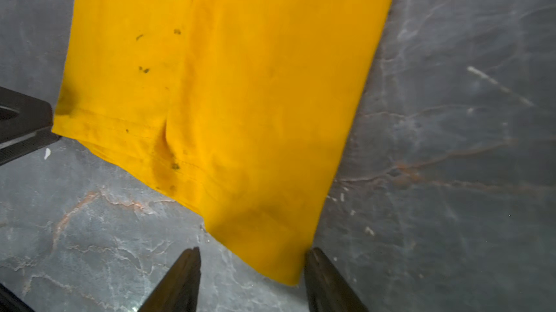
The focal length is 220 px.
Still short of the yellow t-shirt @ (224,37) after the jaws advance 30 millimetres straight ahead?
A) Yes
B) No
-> A)
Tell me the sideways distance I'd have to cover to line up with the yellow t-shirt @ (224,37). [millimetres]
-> Left: 15 millimetres
